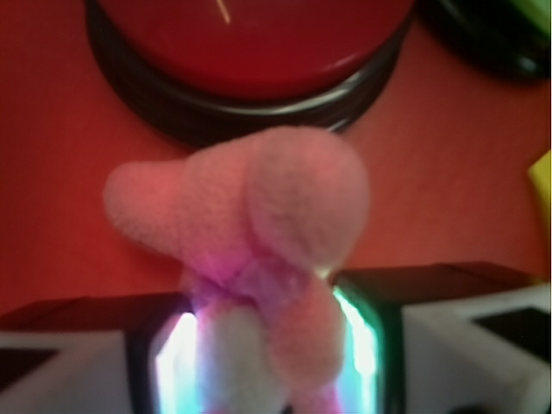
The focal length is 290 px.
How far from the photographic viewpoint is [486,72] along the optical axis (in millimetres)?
106

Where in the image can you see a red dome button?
(249, 44)
